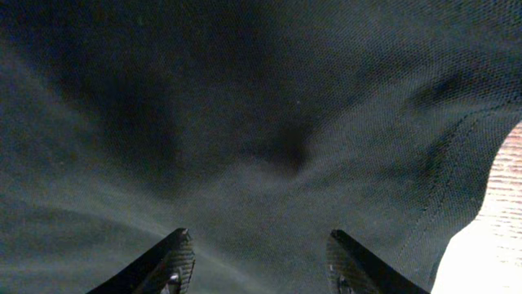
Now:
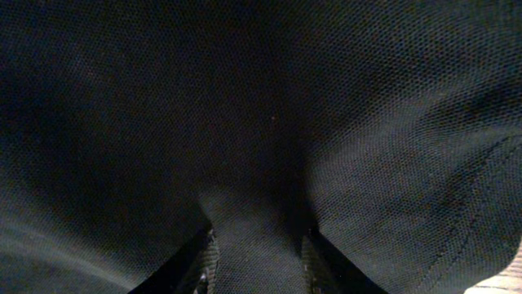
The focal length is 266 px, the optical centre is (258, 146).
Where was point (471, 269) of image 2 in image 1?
[450, 222]
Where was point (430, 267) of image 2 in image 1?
[417, 220]
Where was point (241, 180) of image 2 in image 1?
[273, 150]
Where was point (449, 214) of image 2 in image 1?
[431, 178]
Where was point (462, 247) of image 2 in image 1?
[441, 201]
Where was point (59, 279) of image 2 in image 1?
[121, 235]
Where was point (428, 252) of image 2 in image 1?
[416, 209]
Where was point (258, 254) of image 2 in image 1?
[283, 212]
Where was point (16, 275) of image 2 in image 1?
[89, 231]
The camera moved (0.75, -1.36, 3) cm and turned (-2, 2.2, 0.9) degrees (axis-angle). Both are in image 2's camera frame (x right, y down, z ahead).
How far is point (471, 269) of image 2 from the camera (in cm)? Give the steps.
Match in image 1: (450, 222)
Lens distortion: small
With the camera's turn undone = (450, 222) rotated by (2, -2.2, -0.9) degrees = (434, 207)
Parallax in y = 207 - 269 = -62 px
Pixels from centre = 207 - 146 = 61 px
Depth = (focal length * move down - pixels from centre * move ahead) / parallax = (266 * (-1.36) - 61 * 3) / (-62) = (-361.76 - 183) / (-62) = -544.76 / (-62) = 8.8 cm
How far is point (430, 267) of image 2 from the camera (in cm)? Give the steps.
Match in image 1: (417, 220)
Lens distortion: small
With the camera's turn undone = (417, 220) rotated by (2, -2.2, -0.9) degrees = (403, 206)
Parallax in y = 206 - 267 = -61 px
Pixels from centre = 206 - 146 = 60 px
Depth = (focal length * move down - pixels from centre * move ahead) / parallax = (266 * (-1.36) - 60 * 3) / (-61) = (-361.76 - 180) / (-61) = -541.76 / (-61) = 8.9 cm
